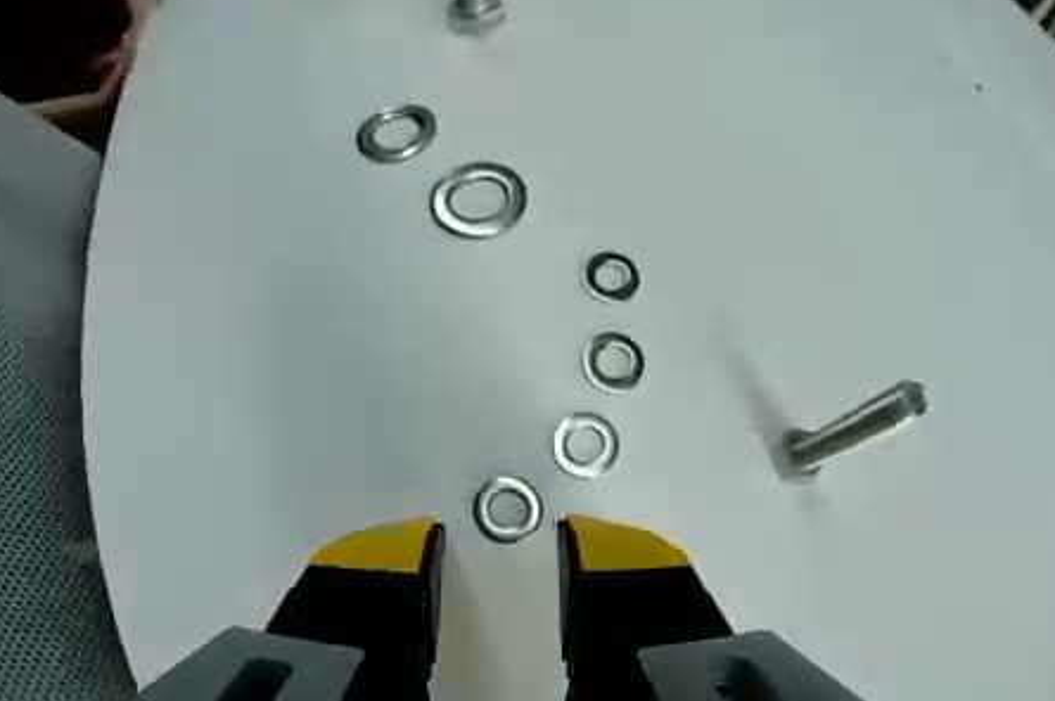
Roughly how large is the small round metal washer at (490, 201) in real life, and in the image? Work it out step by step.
True size ~ 3.6 cm
Edges: (432, 201), (525, 201)
Apparent size = 525 - 432 = 93 px
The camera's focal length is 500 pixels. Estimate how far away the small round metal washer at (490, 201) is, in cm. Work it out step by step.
Distance from the camera = focal length * true size / apparent size = 500 * 3.6 / 93 = 19.4 cm
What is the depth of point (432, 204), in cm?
19.2
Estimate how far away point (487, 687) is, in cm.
11.0
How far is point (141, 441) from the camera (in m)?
0.157
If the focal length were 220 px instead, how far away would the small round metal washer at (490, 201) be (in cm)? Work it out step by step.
Distance from the camera = focal length * true size / apparent size = 220 * 3.6 / 93 = 8.5 cm
